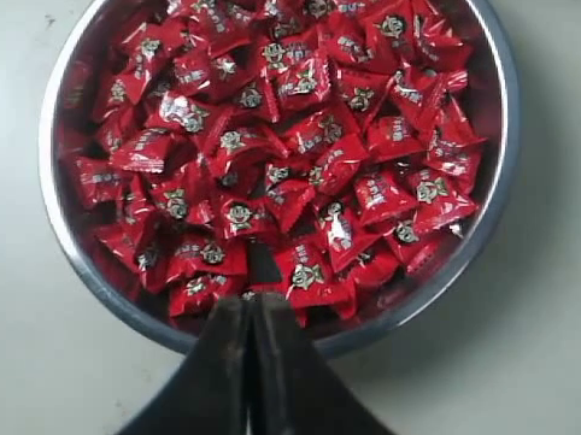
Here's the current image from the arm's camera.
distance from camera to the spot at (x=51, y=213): 0.29 m
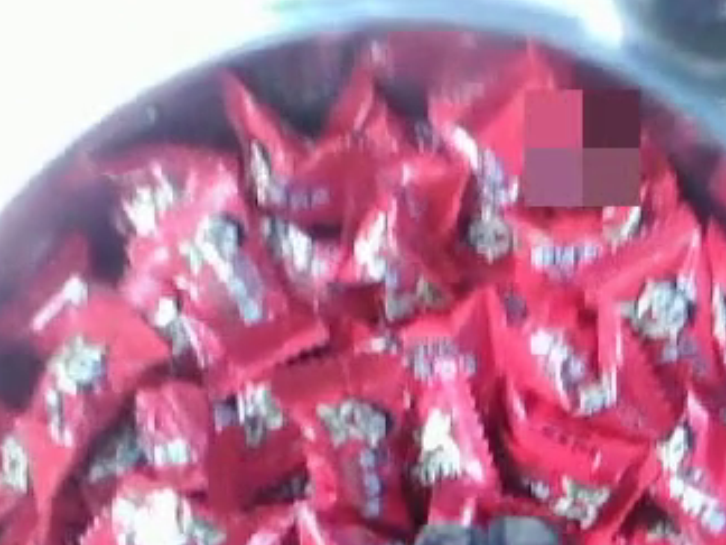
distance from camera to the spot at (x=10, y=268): 0.27 m
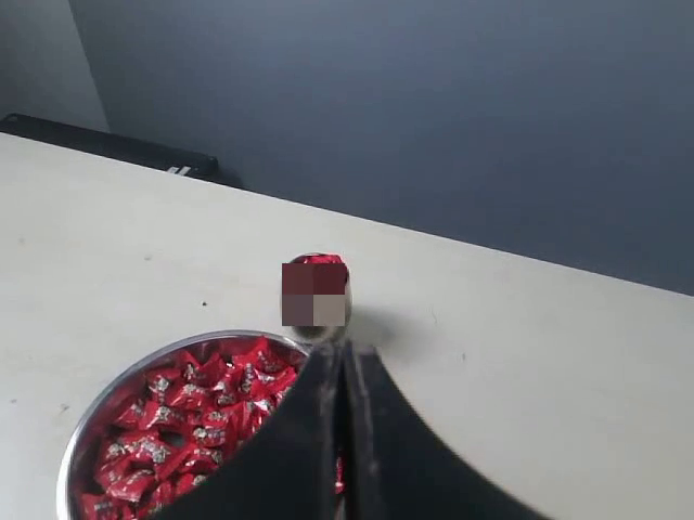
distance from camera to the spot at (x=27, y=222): 0.70 m
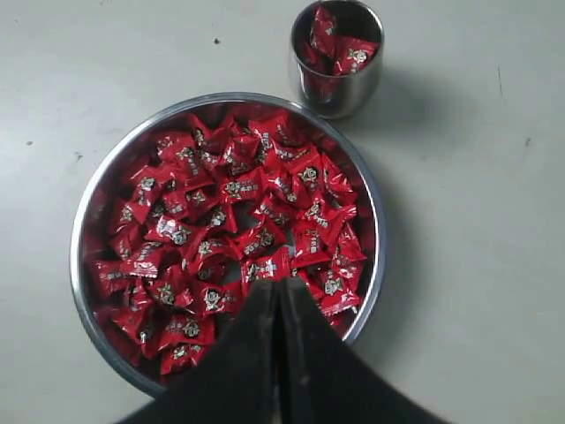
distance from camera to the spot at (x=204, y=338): 0.32 m
